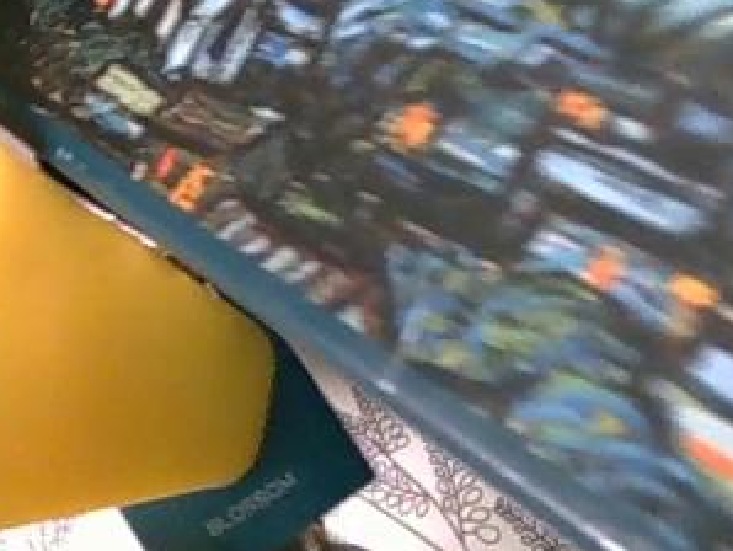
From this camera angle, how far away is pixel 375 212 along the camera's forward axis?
0.065 meters

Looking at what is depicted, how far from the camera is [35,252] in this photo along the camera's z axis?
0.072 meters

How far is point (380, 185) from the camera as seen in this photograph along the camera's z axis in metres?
0.065

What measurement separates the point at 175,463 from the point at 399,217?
0.117 ft

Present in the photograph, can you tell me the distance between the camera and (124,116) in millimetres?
80

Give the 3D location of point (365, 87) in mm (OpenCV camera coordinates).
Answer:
(0, -13, 68)

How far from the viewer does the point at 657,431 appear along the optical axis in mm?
50

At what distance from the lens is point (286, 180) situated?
0.069 meters

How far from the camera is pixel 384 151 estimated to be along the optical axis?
0.066 m

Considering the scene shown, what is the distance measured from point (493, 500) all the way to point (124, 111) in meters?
0.081

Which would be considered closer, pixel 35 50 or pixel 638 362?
pixel 638 362

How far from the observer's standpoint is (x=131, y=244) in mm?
79

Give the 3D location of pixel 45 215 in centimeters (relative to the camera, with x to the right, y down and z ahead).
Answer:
(-2.5, -0.5, 7.2)

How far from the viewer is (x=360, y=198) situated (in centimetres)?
6.6

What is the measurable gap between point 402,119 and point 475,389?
19mm

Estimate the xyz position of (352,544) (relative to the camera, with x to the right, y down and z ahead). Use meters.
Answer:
(-0.002, 0.039, 0.143)

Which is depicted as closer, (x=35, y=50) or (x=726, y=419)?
(x=726, y=419)

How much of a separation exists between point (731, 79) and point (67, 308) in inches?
1.95

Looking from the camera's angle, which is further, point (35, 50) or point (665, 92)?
point (35, 50)

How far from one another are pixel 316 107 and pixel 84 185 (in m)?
0.024
